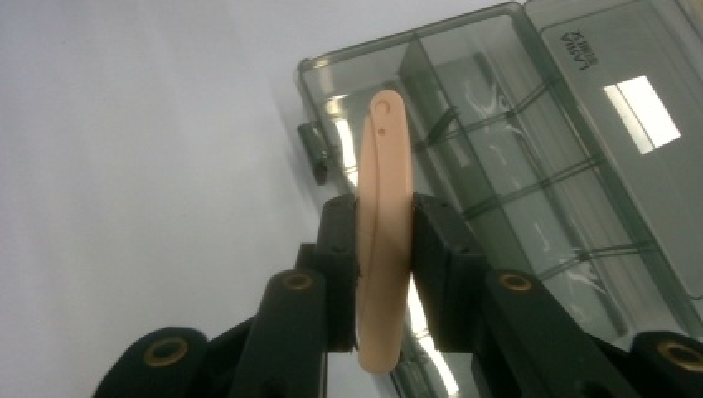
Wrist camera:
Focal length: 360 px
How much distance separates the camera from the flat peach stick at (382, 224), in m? 0.092 meters
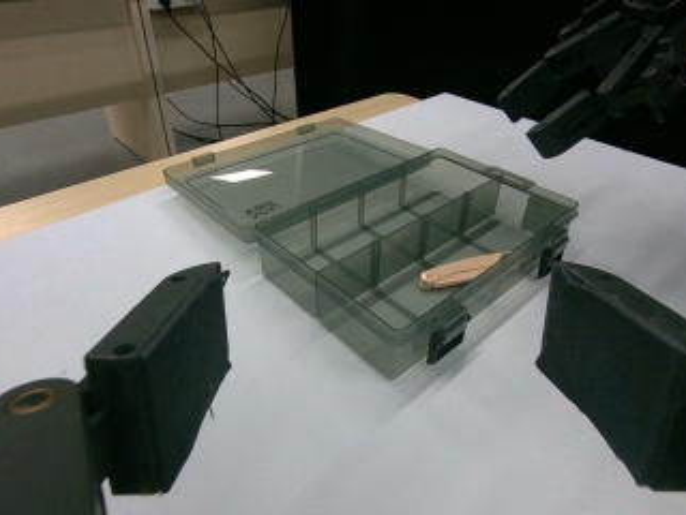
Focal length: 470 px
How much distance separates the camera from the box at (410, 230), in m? 0.312 meters
